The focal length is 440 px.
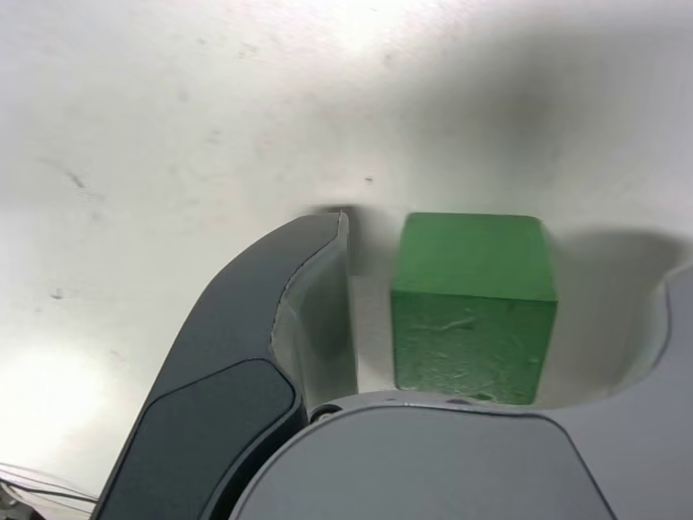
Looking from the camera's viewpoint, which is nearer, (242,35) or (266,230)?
(242,35)

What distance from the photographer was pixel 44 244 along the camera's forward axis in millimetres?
190

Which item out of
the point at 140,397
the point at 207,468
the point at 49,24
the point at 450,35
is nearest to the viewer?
the point at 207,468

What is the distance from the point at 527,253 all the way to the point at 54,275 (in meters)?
0.20

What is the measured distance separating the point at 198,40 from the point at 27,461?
1.267ft

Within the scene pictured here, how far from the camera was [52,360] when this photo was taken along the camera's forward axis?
0.25 m

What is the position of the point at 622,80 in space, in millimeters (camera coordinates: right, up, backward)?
(67, 44, -107)

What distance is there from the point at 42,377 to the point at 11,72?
0.632ft

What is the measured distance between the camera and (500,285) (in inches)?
4.26

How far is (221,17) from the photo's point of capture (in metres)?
0.12

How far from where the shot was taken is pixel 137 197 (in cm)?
16.2

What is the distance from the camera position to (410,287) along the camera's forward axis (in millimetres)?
111

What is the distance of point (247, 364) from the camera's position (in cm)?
7.5

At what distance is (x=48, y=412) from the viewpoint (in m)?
0.29

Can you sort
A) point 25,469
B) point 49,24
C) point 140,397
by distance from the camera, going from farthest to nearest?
point 25,469, point 140,397, point 49,24

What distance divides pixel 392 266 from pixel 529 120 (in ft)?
0.21

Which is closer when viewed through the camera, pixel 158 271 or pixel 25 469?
pixel 158 271

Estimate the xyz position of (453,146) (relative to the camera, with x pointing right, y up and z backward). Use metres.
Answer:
(0.030, 0.032, -0.125)

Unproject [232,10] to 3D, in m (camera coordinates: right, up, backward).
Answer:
(-0.031, 0.067, -0.117)

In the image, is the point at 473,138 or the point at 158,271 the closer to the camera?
the point at 473,138

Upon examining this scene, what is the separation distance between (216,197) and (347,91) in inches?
2.40

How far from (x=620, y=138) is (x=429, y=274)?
0.200 feet

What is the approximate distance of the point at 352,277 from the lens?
0.532ft
